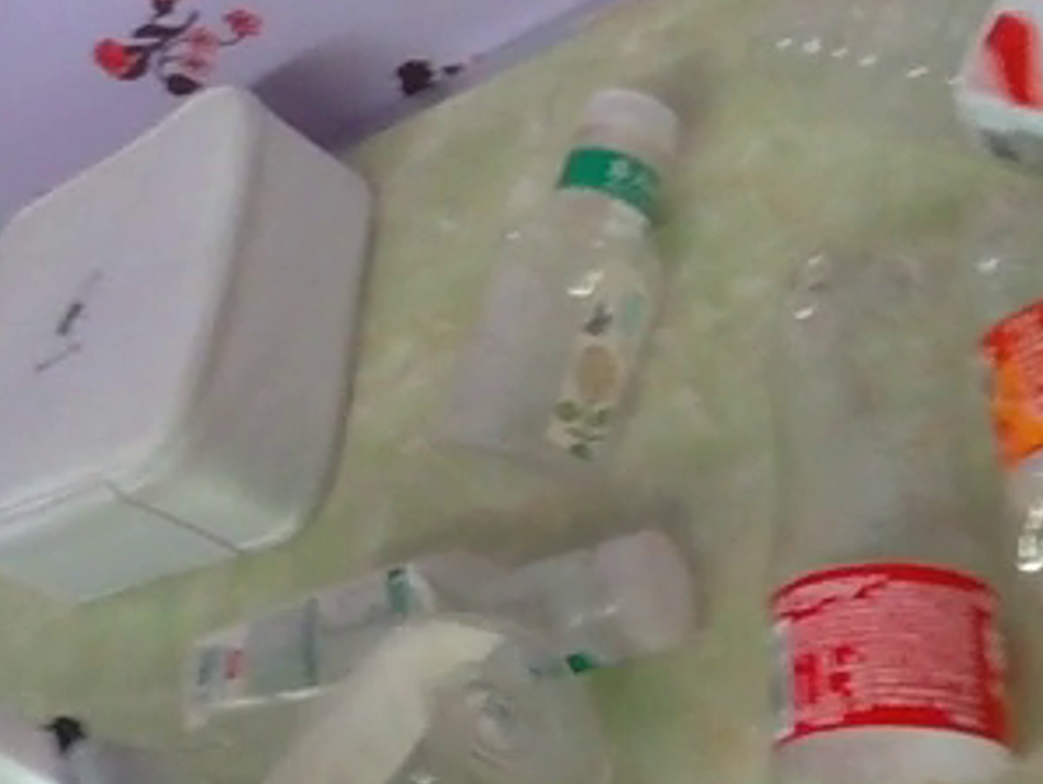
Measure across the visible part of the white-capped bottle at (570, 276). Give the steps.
Actual size ≈ 6.5 cm
Edge pixels: (502, 250), (655, 310)
Apparent size = √((655 − 502)² + (310 − 250)²) = 164 px
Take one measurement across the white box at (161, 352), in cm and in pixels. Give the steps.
Actual size ≈ 27.6 cm
Edge pixels: (89, 595), (239, 92)
Apparent size = √((239 − 89)² + (595 − 92)²) = 525 px
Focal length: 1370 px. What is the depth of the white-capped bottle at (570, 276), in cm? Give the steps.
Depth = focal length × actual size / apparent size = 1370 × 6.5 / 164 = 54.3 cm
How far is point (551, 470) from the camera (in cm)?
55.2
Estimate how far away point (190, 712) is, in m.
0.558
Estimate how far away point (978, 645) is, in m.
0.361
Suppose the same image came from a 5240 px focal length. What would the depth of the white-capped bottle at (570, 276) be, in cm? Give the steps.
Depth = focal length × actual size / apparent size = 5240 × 6.5 / 164 = 207.7 cm
